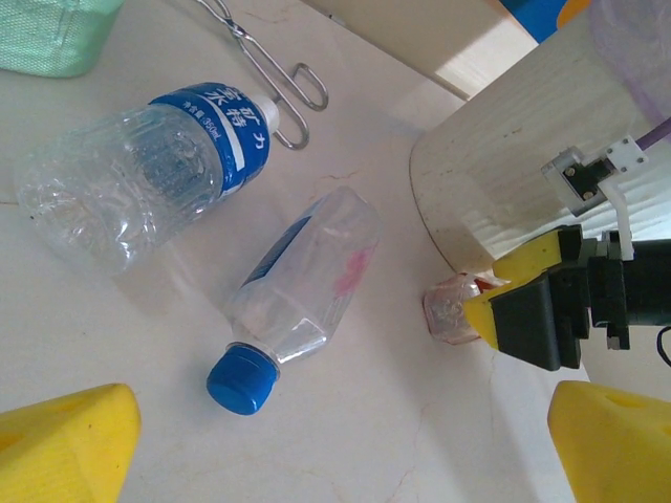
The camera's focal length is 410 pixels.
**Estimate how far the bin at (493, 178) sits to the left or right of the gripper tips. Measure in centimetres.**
14.5 centimetres to the right.

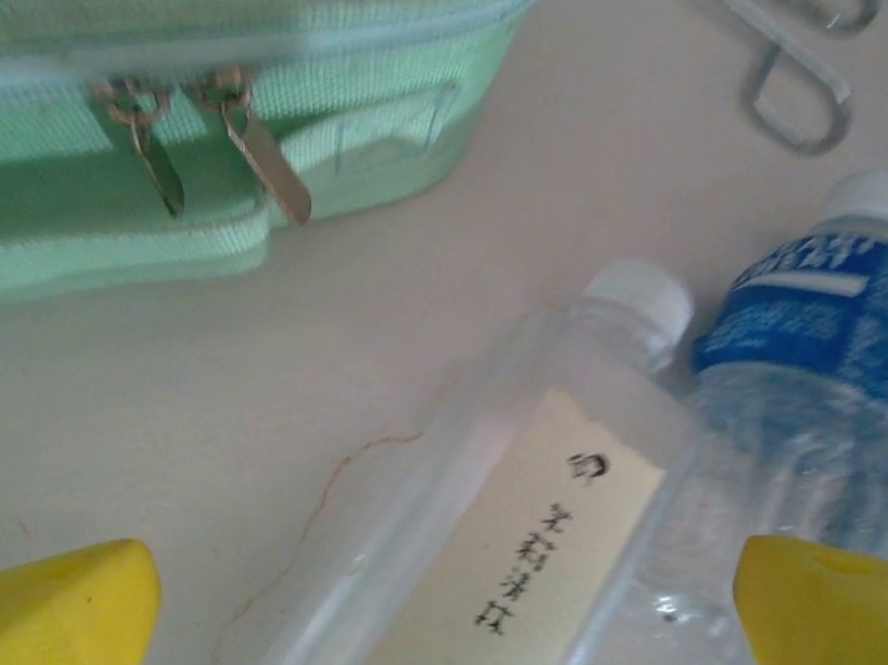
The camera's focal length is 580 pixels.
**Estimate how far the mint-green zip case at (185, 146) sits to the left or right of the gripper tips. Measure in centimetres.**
5.2 centimetres to the left.

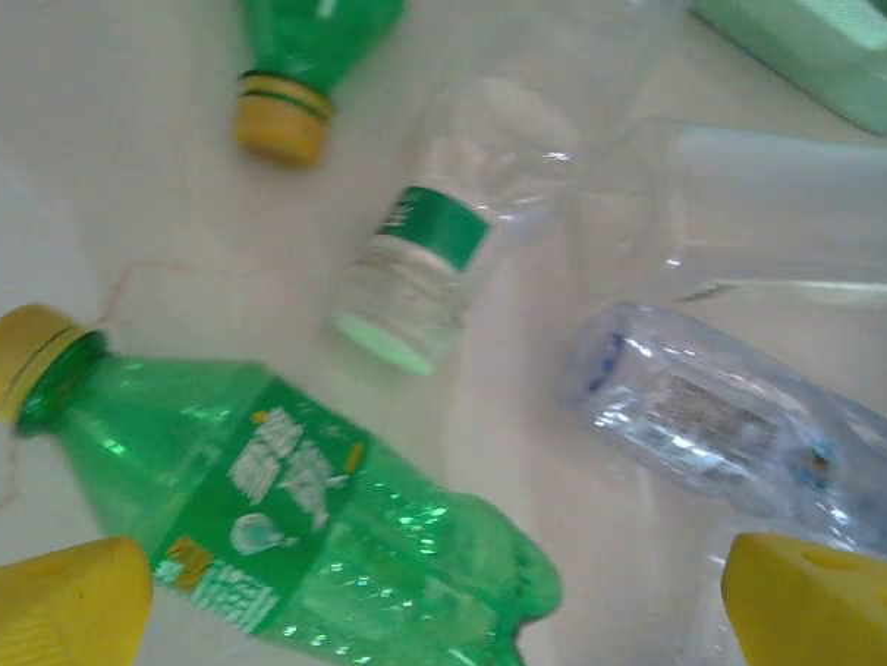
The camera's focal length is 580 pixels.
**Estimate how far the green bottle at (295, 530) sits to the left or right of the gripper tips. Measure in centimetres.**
3.1 centimetres to the left.

